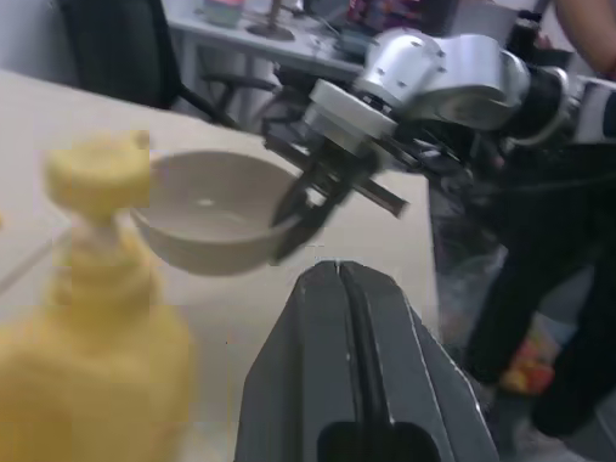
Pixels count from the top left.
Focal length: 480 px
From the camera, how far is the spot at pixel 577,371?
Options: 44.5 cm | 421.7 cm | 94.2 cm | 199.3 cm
94.2 cm

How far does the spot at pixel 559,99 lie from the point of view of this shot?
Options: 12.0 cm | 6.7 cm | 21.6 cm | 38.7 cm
38.7 cm

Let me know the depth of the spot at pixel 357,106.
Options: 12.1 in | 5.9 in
12.1 in

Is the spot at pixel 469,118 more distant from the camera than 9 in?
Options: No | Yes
Yes

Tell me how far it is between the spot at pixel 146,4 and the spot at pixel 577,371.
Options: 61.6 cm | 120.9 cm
120.9 cm

